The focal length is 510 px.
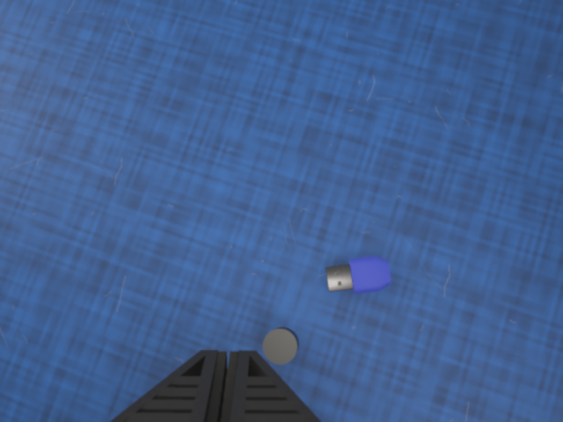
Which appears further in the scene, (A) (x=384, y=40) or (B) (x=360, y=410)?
(A) (x=384, y=40)

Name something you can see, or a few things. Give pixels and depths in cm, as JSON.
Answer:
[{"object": "USB stick", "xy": [360, 275], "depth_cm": 24.4}, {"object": "cap", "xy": [281, 345], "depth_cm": 23.5}]

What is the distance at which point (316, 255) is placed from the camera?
255 mm

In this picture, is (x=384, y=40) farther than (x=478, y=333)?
Yes

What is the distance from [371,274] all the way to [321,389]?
0.199 ft

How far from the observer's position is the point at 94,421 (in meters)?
0.25

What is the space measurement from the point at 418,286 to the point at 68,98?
0.21 meters

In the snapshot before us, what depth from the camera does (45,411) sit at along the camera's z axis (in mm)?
254

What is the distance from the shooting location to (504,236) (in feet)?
0.82

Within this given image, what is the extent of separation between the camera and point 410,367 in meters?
0.24

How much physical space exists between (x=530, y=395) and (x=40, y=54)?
0.31m

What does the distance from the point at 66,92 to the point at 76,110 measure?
13 mm

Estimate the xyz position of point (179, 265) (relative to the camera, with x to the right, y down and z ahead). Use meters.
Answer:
(-0.053, 0.028, 0.261)

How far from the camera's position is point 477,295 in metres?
0.24

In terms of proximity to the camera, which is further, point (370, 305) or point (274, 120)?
point (274, 120)

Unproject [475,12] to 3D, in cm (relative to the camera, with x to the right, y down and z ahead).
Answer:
(10.3, -10.6, 27.0)

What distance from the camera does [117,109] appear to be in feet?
0.91

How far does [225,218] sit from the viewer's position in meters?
0.26
